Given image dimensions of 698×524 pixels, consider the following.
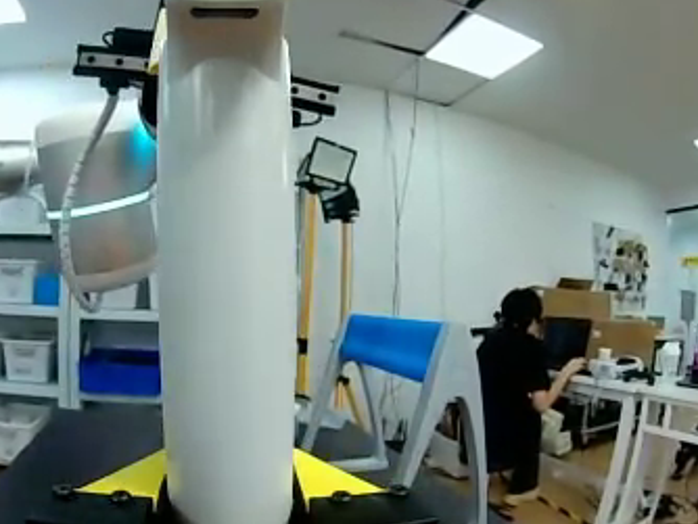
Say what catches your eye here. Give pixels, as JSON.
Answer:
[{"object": "white pipette", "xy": [226, 287]}]

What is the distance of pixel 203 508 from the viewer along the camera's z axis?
6.4cm

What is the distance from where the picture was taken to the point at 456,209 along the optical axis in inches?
132.50

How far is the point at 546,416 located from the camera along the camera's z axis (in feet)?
9.385

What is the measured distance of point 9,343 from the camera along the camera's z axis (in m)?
1.715

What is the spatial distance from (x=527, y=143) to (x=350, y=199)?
2308mm

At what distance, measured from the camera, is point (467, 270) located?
3353mm

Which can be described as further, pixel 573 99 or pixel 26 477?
pixel 573 99

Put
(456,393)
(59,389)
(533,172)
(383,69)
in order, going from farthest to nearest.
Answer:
(533,172) > (383,69) > (59,389) > (456,393)

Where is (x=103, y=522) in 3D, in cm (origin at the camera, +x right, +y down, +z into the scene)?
(-3.6, 4.1, 5.2)

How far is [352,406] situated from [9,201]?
2.265 metres

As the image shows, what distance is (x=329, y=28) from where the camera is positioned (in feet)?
7.819

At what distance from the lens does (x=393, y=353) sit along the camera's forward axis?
52.7 centimetres

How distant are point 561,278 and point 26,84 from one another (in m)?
4.590

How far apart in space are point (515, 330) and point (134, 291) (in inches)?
73.56

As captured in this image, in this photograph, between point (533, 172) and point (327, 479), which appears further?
point (533, 172)

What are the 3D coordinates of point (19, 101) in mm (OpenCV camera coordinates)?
(-2104, -1159, 2207)

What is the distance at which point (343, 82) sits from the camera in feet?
10.195
